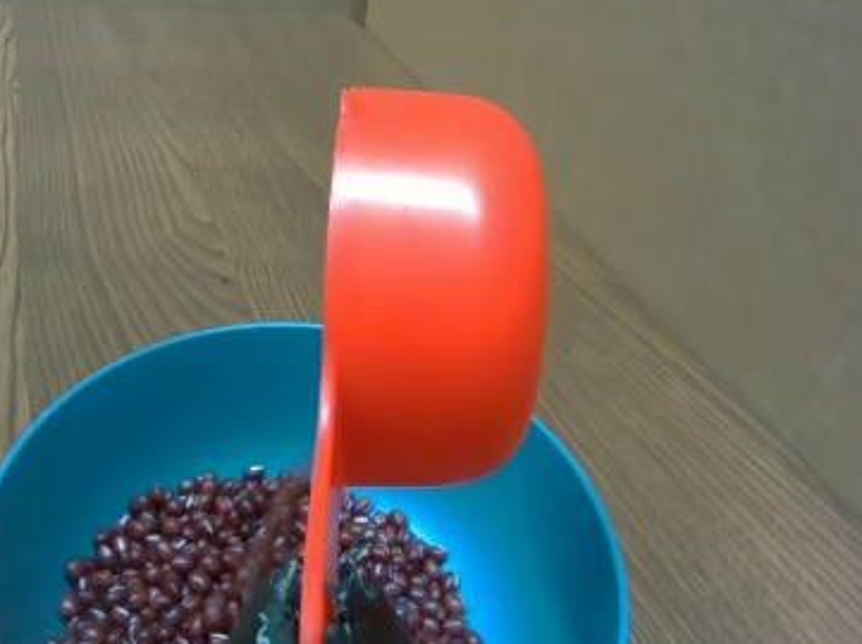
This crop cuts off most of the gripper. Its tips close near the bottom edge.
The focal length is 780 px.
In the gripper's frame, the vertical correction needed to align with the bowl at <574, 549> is 8 centimeters down.
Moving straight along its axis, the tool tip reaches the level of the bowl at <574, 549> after 10 centimeters.
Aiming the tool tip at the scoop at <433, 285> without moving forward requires 1 centimeter right and 4 centimeters up.
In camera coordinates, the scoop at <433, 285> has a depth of 9 centimeters.
